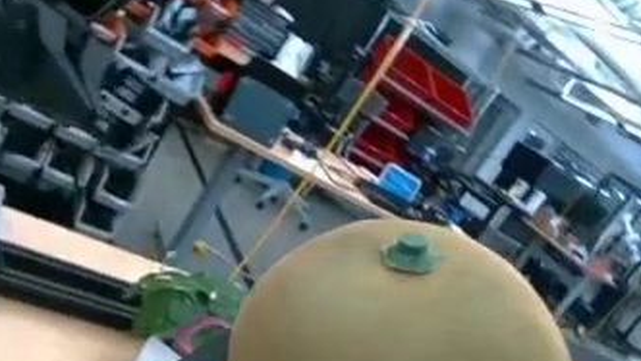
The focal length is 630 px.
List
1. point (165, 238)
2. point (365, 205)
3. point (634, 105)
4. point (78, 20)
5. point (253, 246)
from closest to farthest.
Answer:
1. point (78, 20)
2. point (365, 205)
3. point (165, 238)
4. point (253, 246)
5. point (634, 105)

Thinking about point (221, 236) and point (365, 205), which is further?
point (221, 236)

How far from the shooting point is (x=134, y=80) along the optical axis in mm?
2158

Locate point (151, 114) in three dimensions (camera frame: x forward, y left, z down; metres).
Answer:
(2.208, 0.588, -0.224)

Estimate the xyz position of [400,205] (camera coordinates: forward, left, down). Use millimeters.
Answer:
(2839, -362, 118)

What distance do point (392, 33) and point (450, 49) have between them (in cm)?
77.4

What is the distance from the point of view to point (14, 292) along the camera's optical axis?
0.602m

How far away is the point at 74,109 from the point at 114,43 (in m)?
1.858

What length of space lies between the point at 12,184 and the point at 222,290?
1849 millimetres

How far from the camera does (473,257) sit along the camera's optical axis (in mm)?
88

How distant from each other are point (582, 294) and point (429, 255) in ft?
21.584

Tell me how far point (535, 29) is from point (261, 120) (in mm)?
3954

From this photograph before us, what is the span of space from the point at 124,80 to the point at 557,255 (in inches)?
196.86

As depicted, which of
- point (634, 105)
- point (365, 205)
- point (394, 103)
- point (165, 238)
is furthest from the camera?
point (634, 105)

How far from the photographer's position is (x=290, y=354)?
3.10 inches

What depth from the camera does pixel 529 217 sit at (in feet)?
19.338

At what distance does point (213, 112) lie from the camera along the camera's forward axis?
229.5 cm

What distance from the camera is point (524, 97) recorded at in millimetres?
5724

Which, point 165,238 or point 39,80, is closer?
point 39,80

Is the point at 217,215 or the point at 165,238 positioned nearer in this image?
the point at 165,238

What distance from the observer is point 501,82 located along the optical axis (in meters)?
5.691

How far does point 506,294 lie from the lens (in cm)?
8.4

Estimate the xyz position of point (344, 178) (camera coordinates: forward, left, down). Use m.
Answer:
(2.698, -0.103, -0.003)
